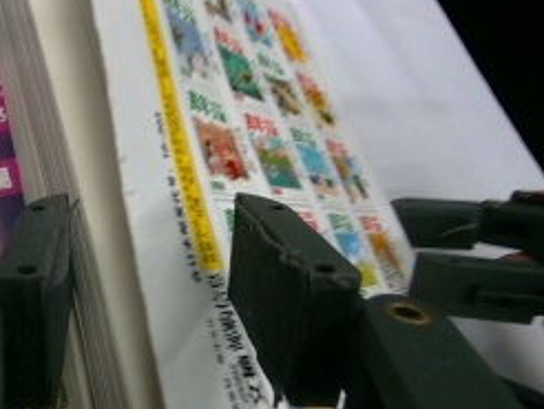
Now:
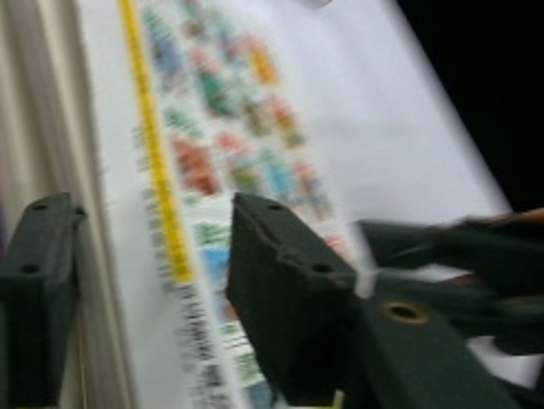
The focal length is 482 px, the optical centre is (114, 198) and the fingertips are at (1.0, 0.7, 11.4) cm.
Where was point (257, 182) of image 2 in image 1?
[287, 164]
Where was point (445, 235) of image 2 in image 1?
[493, 213]
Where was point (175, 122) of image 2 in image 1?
[198, 106]
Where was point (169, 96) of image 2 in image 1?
[191, 78]
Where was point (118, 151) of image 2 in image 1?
[137, 138]
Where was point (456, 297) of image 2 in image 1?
[510, 275]
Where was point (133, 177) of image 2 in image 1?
[157, 164]
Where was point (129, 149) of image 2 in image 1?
[152, 134]
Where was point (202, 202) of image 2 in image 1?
[228, 187]
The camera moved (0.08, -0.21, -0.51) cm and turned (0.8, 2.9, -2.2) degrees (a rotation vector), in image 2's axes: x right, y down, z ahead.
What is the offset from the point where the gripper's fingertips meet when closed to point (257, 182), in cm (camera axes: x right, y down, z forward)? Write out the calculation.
Match in image 1: (287, 164)
Lens distortion: small
With the camera's turn undone = (287, 164) rotated by (-0.8, -2.9, 2.2) degrees = (261, 177)
Disparity in y = 177 − 182 = -5 px, too small to triangulate
Depth ≈ 18.8 cm
Right of the camera = (x − centre x) × depth ÷ focal length = (257 − 114) × 18.8 ÷ 482 = 5.6 cm
Down from the camera = (y − centre y) × depth ÷ focal length = (182 − 198) × 18.8 ÷ 482 = -0.6 cm
From the fingertips = (right, down, depth) − fingertips = (5.6, -0.6, 18.8) − (1.0, 0.7, 11.4) = (4.6, -1.3, 7.4) cm
Would closing now pinch that exact spot? no
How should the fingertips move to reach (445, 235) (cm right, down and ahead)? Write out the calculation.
Match in image 1: (493, 213)
Lens distortion: small
With the camera's turn undone = (493, 213) rotated by (-0.8, -2.9, 2.2) degrees = (454, 233)
Disparity in x = 454 − 445 = 9 px, too small to triangulate
Depth ≈ 23.4 cm
Right of the camera = (x − centre x) × depth ÷ focal length = (445 − 114) × 23.4 ÷ 482 = 16.1 cm
Down from the camera = (y − centre y) × depth ÷ focal length = (235 − 198) × 23.4 ÷ 482 = 1.8 cm
From the fingertips = (right, down, depth) − fingertips = (16.1, 1.8, 23.4) − (1.0, 0.7, 11.4) = (15.1, 1.1, 12.0) cm
Would closing now pinch that exact spot? no
